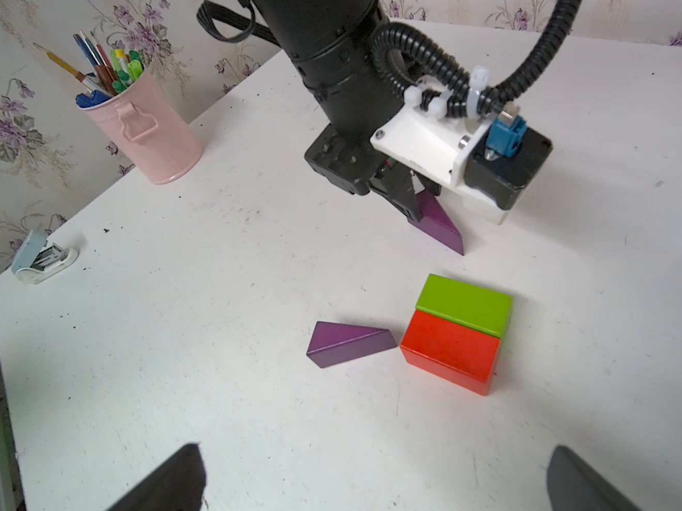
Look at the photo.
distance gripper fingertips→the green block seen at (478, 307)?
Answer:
Roughly 16.3 cm
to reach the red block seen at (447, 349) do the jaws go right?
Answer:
Yes
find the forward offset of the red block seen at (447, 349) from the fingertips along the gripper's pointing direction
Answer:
Roughly 12.0 cm
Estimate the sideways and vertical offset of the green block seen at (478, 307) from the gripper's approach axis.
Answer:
7.6 cm right and 4.0 cm down
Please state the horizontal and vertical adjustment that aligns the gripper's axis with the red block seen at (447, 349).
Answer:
5.3 cm right and 5.8 cm down
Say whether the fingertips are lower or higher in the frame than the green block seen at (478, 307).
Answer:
Lower
